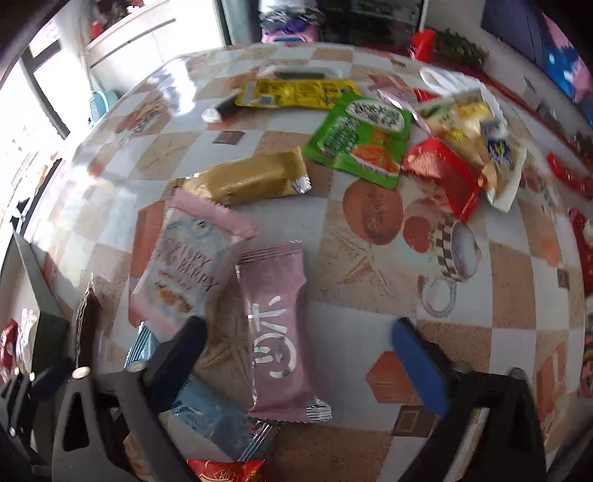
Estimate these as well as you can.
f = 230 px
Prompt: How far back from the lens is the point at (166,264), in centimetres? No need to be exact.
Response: 11

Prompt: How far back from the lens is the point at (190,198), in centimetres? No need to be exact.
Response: 12

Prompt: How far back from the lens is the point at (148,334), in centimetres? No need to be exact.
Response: 11

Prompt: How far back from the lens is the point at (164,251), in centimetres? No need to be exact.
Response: 11

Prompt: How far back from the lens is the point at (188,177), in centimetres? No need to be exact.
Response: 16

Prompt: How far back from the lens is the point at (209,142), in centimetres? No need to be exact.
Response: 17

